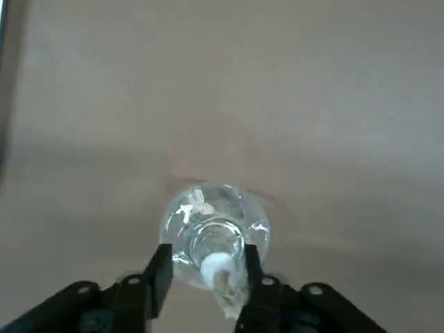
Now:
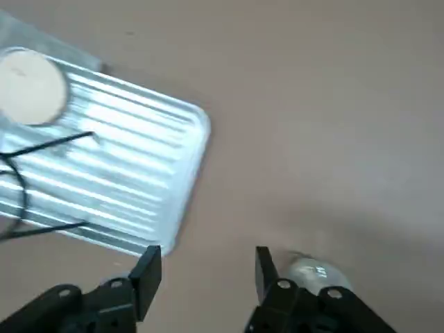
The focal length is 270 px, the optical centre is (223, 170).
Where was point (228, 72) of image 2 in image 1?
out of view
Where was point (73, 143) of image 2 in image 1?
out of view
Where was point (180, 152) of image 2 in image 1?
out of view
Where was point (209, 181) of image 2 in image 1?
[31, 76]
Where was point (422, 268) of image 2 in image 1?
[386, 184]
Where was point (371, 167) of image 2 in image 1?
[290, 32]
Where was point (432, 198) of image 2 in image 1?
[389, 73]
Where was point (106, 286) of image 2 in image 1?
on the gripper
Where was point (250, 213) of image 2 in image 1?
[107, 122]
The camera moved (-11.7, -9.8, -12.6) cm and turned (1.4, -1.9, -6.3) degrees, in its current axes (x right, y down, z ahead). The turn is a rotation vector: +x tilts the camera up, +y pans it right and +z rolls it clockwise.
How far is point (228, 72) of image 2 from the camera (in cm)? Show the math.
Match in image 1: out of view, so can't triangulate
Depth by eye ≈ 33.1 cm
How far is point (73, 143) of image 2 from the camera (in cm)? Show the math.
Match in image 1: out of view, so can't triangulate
Depth by eye ≈ 33.0 cm
